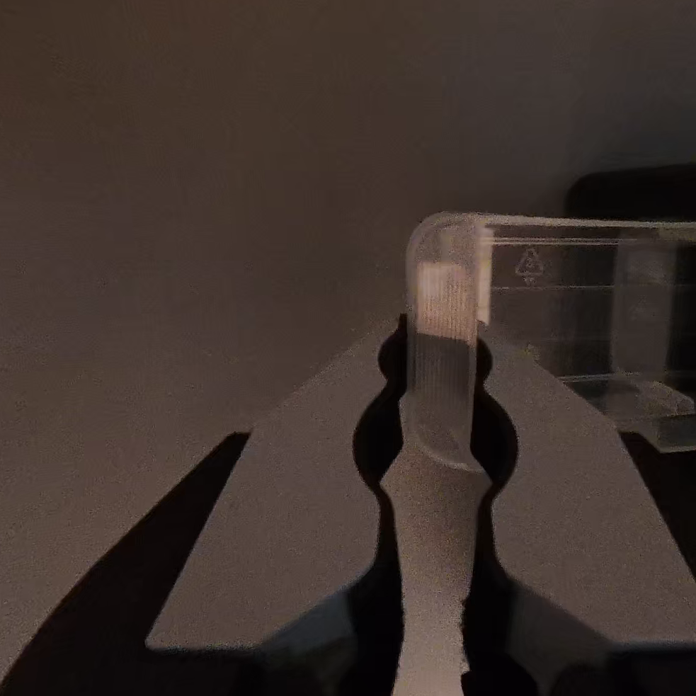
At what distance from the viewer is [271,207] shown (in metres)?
0.210

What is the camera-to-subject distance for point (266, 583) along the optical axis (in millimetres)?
72

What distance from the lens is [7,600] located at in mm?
235

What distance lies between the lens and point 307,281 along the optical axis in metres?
0.216

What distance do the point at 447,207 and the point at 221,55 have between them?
8.9 cm

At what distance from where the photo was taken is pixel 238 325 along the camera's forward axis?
0.218m

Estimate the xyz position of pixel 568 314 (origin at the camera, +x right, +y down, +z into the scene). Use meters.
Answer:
(0.067, -0.010, 0.162)

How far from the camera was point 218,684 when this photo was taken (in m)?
0.062

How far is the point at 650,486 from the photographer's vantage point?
3.04 inches

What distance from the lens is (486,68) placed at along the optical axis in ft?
0.668

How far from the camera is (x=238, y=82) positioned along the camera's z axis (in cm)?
20.0

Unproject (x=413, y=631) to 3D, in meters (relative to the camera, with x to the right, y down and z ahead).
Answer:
(0.032, 0.130, 0.255)

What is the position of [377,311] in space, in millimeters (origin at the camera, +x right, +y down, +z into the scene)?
(14, -14, 221)
